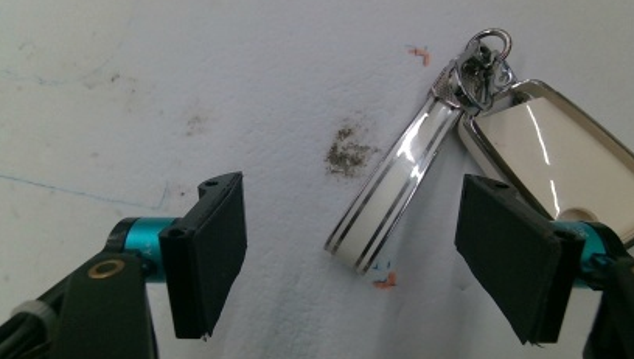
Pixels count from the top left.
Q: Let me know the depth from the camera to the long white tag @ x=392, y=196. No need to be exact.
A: 12 centimeters
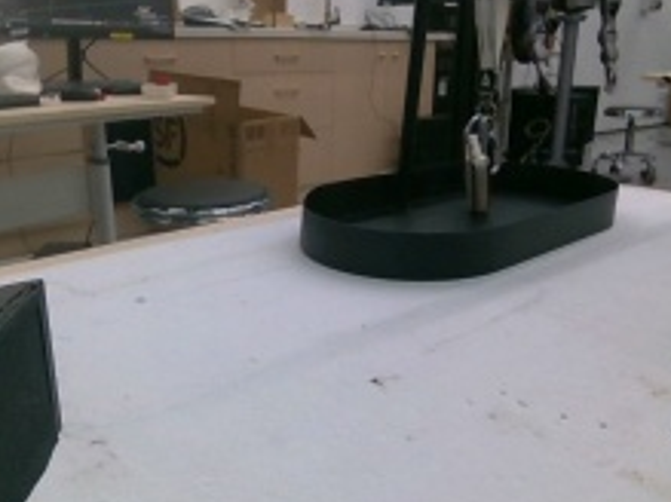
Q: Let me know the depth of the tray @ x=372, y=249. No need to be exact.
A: 41 centimeters
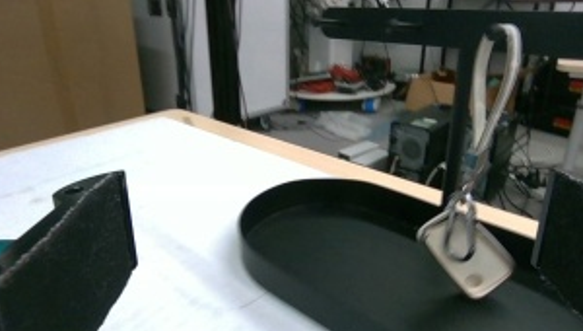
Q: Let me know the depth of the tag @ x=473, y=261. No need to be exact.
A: 30 centimeters
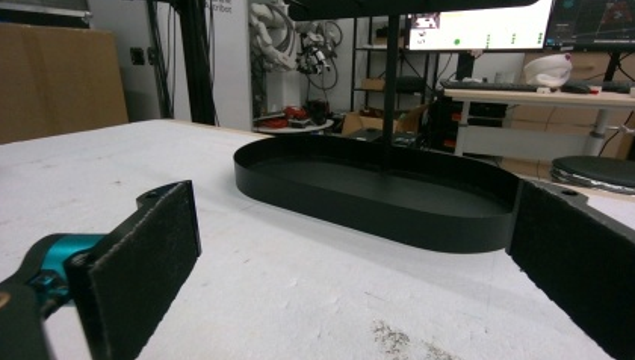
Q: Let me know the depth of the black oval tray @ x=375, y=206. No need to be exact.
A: 25 centimeters
